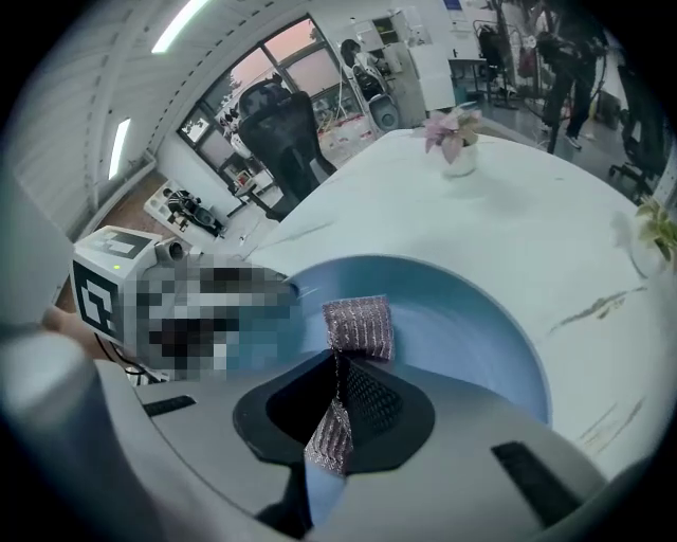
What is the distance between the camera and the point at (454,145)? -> 0.117 m
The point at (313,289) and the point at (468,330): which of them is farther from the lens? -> The point at (313,289)
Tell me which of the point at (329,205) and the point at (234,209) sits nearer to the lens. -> The point at (329,205)
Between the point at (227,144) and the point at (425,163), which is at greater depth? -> The point at (227,144)
